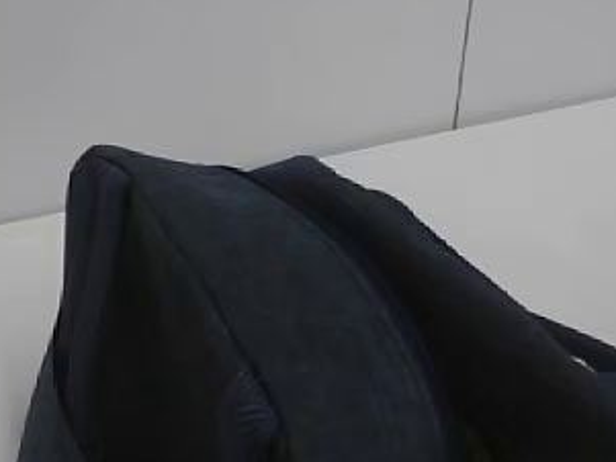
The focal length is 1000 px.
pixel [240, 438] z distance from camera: 24cm.
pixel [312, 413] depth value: 24cm.
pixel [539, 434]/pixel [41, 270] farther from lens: Pixel [41, 270].
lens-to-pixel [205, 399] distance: 27cm.
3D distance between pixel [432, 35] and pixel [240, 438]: 51cm.
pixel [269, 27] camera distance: 64cm.
